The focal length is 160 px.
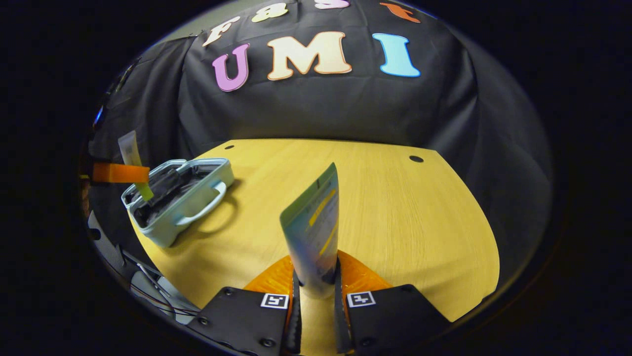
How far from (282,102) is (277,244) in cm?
66.0

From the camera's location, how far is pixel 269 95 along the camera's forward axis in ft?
2.003

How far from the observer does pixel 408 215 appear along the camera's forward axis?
0.914ft

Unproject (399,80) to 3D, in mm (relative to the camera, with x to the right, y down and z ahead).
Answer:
(337, -468, 440)

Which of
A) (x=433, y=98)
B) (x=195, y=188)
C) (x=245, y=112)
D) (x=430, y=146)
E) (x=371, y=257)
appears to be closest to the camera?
(x=371, y=257)

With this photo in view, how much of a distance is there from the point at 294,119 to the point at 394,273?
724mm

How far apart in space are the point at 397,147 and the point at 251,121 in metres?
0.722

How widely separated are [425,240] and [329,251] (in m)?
0.237

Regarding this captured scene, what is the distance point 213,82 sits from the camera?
579 millimetres

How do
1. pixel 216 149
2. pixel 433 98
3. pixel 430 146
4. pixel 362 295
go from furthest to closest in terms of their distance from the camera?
1. pixel 216 149
2. pixel 430 146
3. pixel 433 98
4. pixel 362 295

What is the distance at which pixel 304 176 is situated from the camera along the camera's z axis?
43.9 centimetres

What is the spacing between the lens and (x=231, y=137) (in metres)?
0.810

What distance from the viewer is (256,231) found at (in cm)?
27.4

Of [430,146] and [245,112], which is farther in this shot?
[245,112]

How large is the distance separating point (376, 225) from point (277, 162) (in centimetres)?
39.5

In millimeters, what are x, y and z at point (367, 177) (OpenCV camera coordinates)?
(139, -16, 415)

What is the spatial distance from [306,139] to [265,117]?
9.57 inches

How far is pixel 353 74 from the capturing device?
0.482 metres

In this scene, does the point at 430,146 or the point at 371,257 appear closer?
the point at 371,257

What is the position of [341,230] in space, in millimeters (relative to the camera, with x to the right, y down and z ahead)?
(46, 98, 268)

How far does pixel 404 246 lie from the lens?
21.8cm

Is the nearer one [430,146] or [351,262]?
[351,262]

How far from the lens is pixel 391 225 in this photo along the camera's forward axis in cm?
26.4
